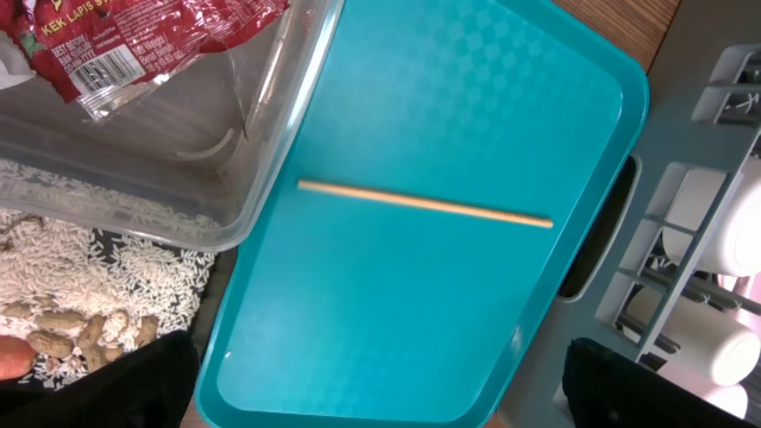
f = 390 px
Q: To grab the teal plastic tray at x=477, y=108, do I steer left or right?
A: right
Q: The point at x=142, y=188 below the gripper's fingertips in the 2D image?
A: no
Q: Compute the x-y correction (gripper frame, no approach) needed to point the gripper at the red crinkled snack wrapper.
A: left 14.5 cm, then up 6.5 cm
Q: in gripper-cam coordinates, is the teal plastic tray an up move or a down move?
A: up
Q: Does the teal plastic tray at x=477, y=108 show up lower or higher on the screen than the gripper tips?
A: higher
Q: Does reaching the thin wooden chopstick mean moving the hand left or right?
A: left
